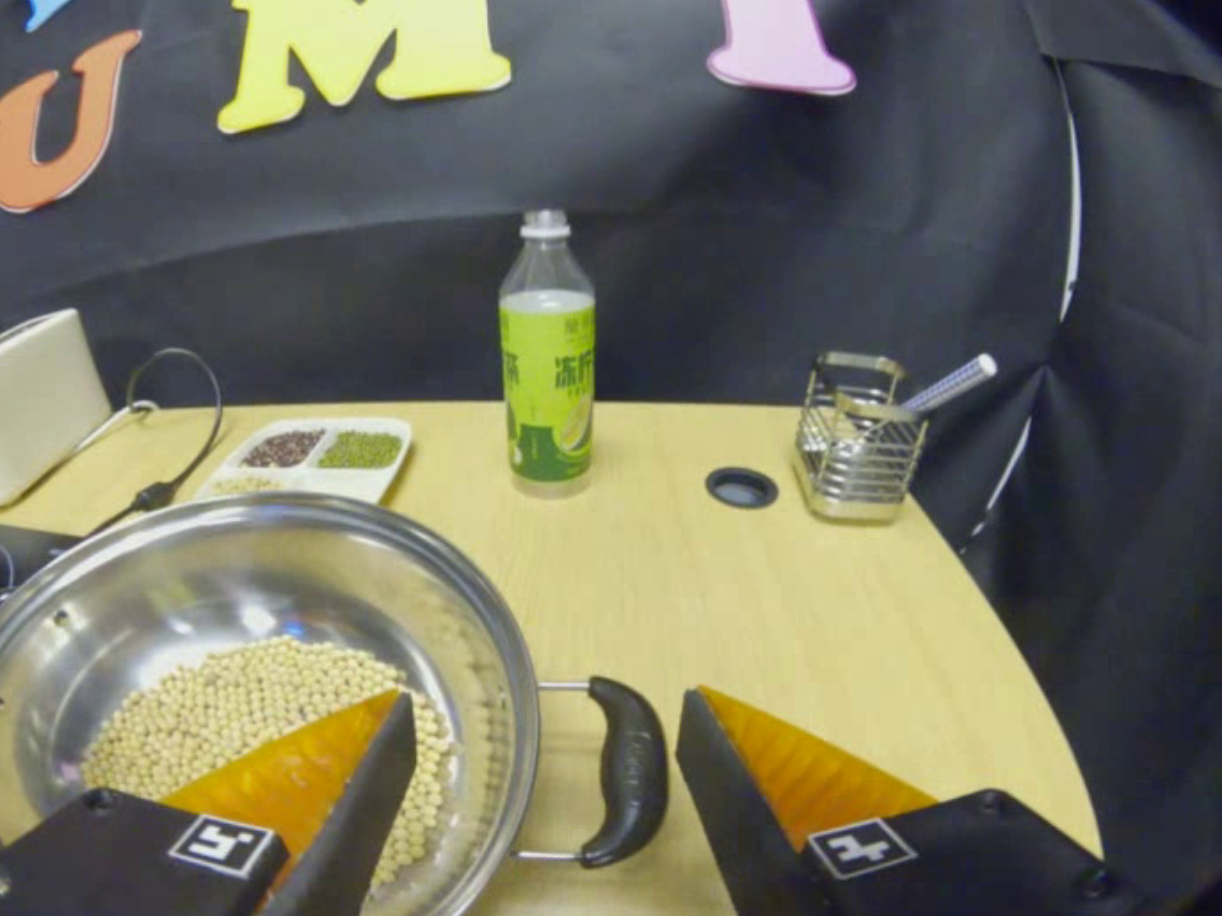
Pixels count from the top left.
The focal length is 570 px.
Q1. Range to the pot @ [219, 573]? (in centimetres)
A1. around 27.5cm

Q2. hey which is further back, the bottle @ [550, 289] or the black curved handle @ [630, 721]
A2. the bottle

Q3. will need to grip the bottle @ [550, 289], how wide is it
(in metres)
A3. around 0.058m

